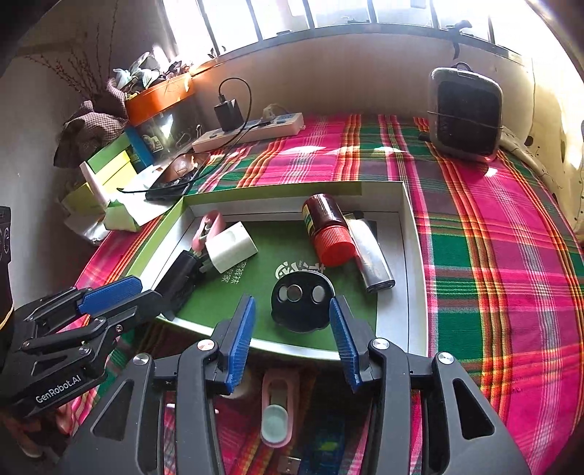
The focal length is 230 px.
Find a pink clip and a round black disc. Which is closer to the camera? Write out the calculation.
Pink clip: at (209, 226), depth ~ 22.6 cm
Round black disc: at (302, 297), depth ~ 13.4 cm
Comparison: 13.4 < 22.6
Closer to the camera: round black disc
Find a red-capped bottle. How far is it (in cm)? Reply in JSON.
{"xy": [327, 228], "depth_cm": 16.1}
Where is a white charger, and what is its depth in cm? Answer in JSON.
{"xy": [232, 246], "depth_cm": 18.6}
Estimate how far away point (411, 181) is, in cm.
22.6
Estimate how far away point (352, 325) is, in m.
0.090
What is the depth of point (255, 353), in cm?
11.8
